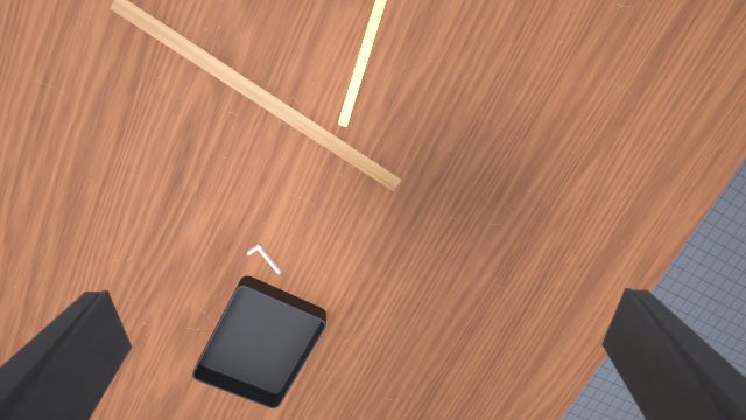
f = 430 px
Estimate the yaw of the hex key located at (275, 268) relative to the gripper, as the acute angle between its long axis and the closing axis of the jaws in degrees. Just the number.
57
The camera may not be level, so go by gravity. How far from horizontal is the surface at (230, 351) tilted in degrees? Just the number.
0
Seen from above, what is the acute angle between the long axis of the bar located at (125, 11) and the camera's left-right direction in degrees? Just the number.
34
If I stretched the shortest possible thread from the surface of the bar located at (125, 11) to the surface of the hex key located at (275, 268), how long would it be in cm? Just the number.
11
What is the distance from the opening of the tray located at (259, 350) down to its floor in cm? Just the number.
2
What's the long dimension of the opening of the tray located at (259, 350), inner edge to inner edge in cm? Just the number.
11
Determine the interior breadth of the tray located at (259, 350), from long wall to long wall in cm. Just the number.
9
